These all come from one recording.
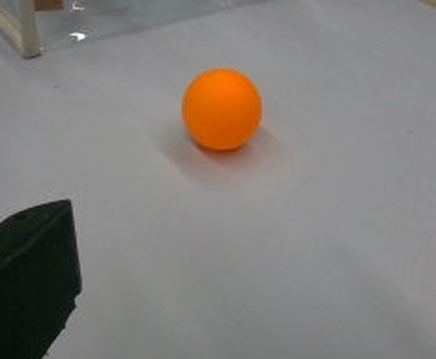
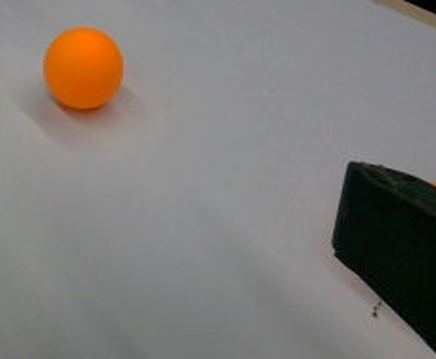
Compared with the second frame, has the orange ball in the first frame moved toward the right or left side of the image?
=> right
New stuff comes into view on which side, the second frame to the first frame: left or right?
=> left
